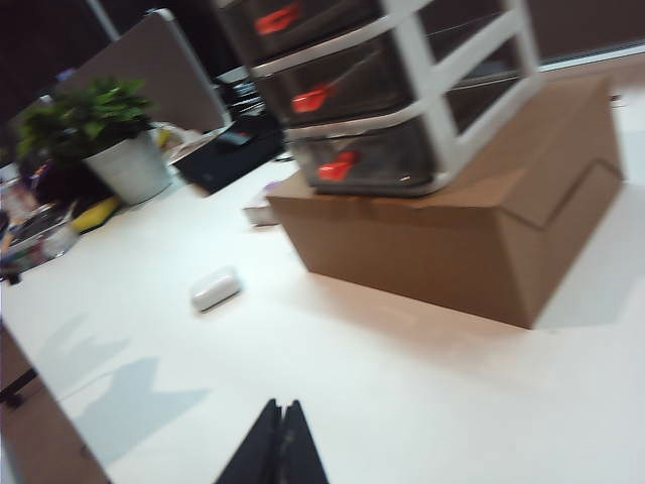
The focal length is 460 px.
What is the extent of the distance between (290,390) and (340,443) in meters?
0.067

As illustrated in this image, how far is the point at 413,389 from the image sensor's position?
289mm

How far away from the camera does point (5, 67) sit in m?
3.276

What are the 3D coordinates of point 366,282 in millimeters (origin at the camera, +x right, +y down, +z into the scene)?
(33, 37, 396)

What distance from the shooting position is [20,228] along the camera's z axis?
44.13 inches

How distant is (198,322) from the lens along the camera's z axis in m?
0.476

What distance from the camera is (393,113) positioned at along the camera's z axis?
0.275 metres

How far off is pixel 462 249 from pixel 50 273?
32.91 inches

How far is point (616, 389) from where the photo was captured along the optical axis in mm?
236

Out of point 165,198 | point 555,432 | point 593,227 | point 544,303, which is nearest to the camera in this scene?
point 555,432

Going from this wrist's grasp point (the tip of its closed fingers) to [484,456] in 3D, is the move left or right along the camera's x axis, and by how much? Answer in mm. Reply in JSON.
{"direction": "right", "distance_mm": 89}

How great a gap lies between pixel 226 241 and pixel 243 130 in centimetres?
51.0

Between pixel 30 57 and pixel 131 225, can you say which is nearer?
pixel 131 225

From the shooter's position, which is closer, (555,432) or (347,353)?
(555,432)

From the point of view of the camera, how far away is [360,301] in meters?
0.387

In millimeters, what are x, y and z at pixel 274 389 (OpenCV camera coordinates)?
(-40, 111, 342)

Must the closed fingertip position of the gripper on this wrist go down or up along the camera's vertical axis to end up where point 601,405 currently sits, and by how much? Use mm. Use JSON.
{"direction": "down", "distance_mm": 46}

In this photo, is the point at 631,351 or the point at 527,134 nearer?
the point at 631,351

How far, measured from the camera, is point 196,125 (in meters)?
1.417

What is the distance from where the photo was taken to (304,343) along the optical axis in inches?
14.66

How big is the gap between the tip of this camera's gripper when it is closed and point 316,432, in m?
0.214

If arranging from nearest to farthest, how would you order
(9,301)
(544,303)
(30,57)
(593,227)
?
(544,303)
(593,227)
(9,301)
(30,57)

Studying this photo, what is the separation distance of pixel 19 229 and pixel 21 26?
9.899 feet

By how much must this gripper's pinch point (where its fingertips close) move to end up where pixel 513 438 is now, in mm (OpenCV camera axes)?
(104, 64, 141)

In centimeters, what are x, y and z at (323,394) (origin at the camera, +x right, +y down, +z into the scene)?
(-0.4, 10.7, 31.8)

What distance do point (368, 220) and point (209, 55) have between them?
1.285m

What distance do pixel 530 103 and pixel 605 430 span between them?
0.748 ft
